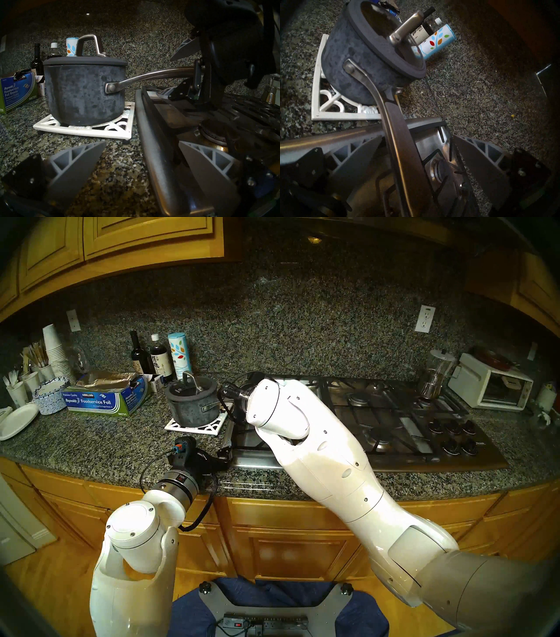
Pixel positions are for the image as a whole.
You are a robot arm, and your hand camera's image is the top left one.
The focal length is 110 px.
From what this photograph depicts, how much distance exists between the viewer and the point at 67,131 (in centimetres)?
17.2

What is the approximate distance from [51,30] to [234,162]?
2.525 feet

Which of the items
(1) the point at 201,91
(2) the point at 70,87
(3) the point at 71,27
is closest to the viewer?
(1) the point at 201,91

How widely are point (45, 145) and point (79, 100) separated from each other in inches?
3.65

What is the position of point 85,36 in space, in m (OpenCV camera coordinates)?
(-0.093, -0.125, 0.182)

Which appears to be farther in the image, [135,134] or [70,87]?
[135,134]

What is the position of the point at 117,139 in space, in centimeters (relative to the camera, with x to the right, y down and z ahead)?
(-3.9, 5.3, 19.1)

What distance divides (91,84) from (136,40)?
0.47 meters

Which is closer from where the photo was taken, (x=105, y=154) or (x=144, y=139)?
(x=105, y=154)

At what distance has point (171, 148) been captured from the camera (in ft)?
0.44

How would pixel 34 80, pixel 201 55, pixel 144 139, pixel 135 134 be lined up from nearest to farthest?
pixel 144 139 < pixel 135 134 < pixel 34 80 < pixel 201 55

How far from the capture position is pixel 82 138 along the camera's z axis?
0.18m

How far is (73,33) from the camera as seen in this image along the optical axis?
0.49 m

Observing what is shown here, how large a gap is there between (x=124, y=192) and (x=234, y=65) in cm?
16.6

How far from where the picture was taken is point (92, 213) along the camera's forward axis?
0.08 m

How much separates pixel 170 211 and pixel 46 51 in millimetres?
756

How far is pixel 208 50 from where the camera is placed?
0.10 m

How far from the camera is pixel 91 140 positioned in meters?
0.18

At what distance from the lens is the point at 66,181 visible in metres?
0.06

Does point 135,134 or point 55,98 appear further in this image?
point 135,134

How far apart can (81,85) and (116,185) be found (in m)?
0.13

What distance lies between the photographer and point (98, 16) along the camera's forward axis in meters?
0.47

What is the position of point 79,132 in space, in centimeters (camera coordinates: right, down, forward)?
(-9.5, 3.8, 17.2)
